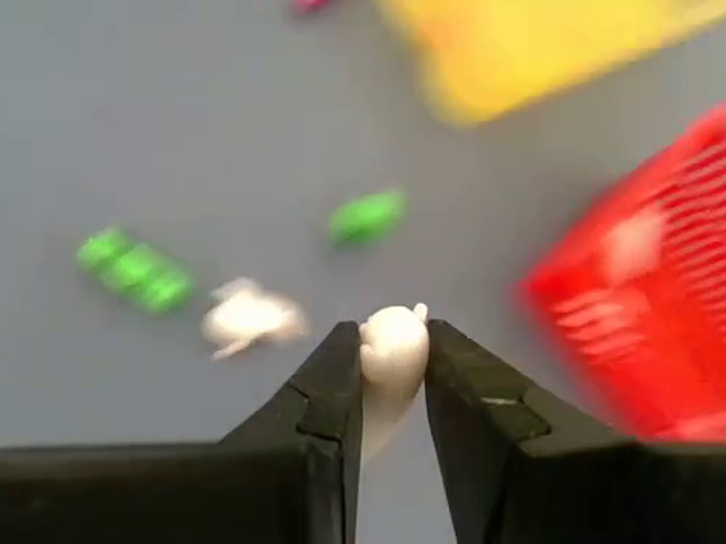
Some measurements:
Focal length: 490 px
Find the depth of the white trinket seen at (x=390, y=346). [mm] 103 mm
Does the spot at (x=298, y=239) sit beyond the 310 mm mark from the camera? no
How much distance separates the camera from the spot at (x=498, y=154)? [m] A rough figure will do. 0.23 m
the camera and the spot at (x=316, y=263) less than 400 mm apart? yes
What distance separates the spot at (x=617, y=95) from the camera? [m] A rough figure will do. 0.26 m
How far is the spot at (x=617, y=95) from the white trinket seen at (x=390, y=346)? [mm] 232 mm
